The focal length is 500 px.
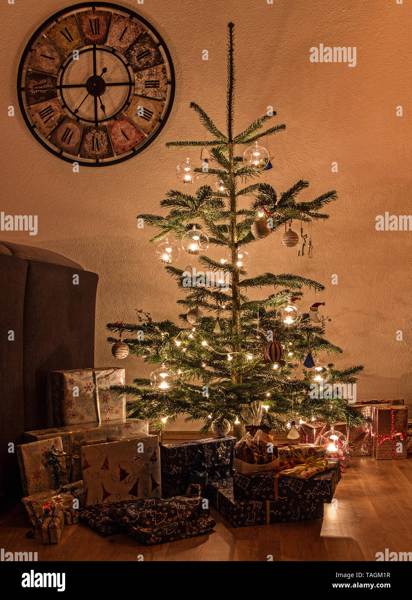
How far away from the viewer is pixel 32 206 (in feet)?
11.6

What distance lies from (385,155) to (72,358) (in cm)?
249

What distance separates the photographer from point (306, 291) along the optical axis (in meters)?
3.47

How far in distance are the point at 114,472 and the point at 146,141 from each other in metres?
2.25

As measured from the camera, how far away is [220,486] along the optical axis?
2.32 m

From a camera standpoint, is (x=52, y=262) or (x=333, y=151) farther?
(x=333, y=151)

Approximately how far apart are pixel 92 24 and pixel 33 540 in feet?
10.6

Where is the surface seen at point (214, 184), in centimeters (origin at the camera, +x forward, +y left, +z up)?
(289, -5, 67)

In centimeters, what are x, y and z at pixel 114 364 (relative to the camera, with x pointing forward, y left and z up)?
(355, 65, -46)

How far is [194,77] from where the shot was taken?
346 centimetres

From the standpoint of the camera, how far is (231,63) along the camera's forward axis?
2477 millimetres

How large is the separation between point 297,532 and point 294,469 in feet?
0.83

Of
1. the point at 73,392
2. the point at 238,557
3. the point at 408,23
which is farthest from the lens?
the point at 408,23

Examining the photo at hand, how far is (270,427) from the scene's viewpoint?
2477mm

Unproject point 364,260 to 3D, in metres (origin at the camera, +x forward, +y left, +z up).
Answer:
(3.49, -1.11, 0.28)

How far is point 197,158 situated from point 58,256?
117cm

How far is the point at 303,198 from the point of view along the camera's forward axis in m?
3.48

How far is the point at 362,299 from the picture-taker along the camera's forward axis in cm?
349

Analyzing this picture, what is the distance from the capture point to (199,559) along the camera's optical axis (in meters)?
1.81

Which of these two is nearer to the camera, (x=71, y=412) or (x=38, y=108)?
(x=71, y=412)

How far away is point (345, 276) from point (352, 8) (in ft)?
6.00

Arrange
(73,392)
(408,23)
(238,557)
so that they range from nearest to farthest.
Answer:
(238,557) → (73,392) → (408,23)
